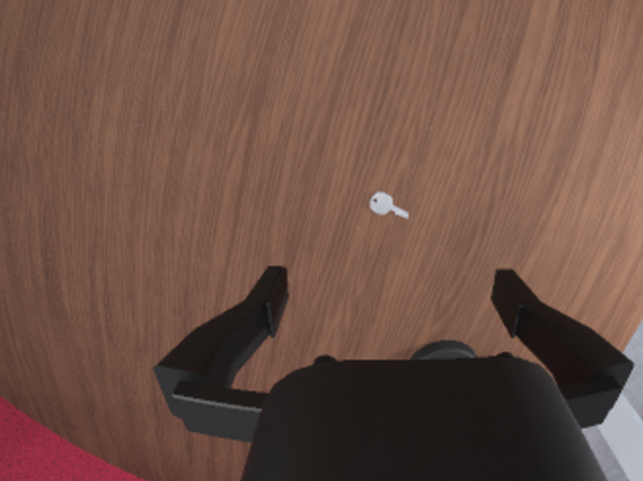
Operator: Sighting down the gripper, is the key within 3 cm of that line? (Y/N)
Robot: N.
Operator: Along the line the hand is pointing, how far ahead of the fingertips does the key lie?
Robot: 22.4 cm.
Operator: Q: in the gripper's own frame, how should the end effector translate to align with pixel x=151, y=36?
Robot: Left by 23.3 cm; up by 14.0 cm.
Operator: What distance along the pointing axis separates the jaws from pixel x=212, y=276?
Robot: 22.4 cm.
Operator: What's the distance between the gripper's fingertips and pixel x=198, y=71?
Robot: 30.4 cm.
